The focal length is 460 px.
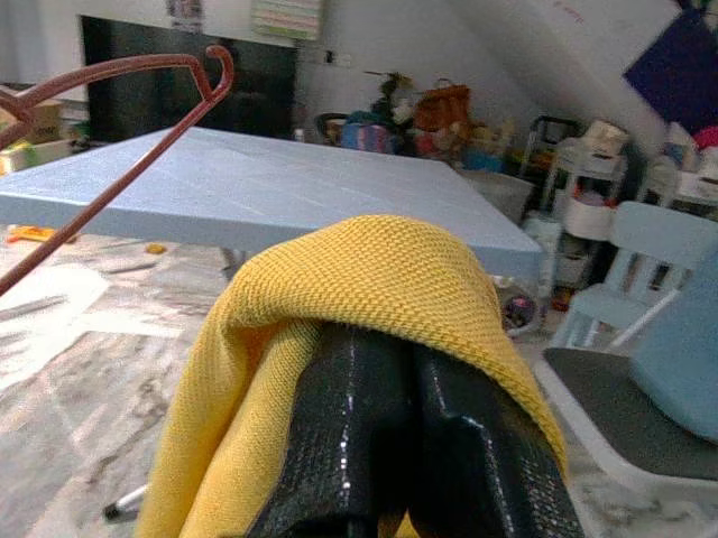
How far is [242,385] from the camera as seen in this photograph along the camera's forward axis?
9.8cm

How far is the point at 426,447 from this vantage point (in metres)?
0.06

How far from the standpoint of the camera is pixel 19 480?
38.32 inches

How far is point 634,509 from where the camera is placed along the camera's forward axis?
1.08 m

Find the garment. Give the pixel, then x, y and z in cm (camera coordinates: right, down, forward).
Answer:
(359, 275), at (0.0, 0.2, 7.1)

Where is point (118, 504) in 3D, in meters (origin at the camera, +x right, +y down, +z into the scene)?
(-0.485, 0.492, 0.917)

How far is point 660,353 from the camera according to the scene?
33.78 inches

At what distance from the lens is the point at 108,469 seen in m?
1.02

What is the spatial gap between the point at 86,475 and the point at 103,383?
0.31 metres

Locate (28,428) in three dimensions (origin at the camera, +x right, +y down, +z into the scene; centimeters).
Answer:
(-79.0, 40.0, 108.8)

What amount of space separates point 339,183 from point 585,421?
601mm

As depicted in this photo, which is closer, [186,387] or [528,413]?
[528,413]

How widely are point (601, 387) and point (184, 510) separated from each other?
0.93 meters

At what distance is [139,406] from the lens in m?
1.20

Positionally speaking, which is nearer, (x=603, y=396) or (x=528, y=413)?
(x=528, y=413)

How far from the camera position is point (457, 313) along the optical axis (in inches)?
2.70

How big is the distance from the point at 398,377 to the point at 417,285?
1.5 centimetres
